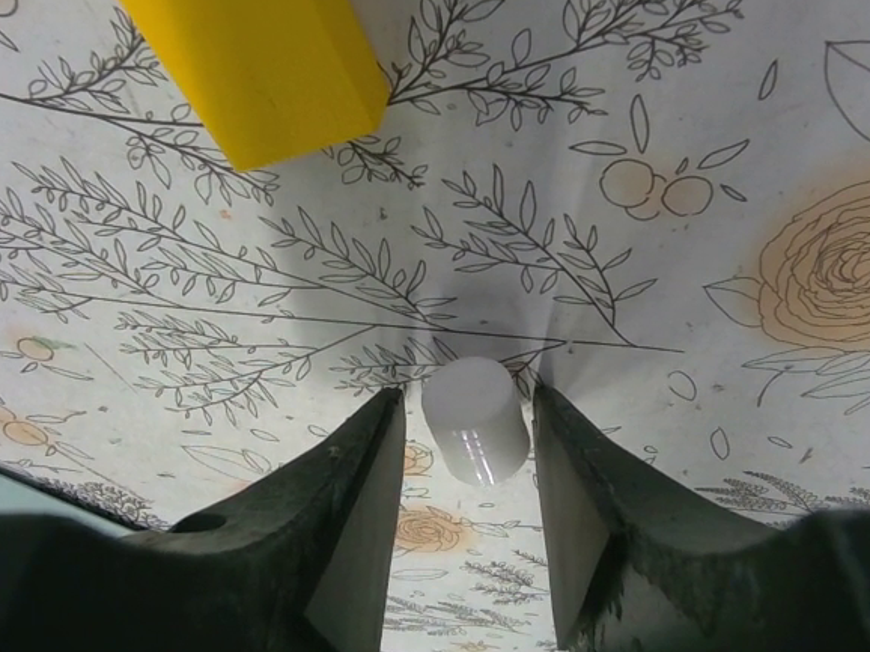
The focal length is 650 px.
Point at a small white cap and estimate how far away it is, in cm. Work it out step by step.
Location: (477, 426)
Endpoints: (435, 440), (520, 404)
Apparent size = √((520 − 435)² + (440 − 404)²) = 92 px
Actual size ≈ 2.0 cm
Distance from the camera = focal length × actual size ÷ apparent size = 650 × 2.0 ÷ 92 = 14.1 cm
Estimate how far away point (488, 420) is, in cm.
13.8
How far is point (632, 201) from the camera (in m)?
0.11
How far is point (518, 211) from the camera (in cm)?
11.4
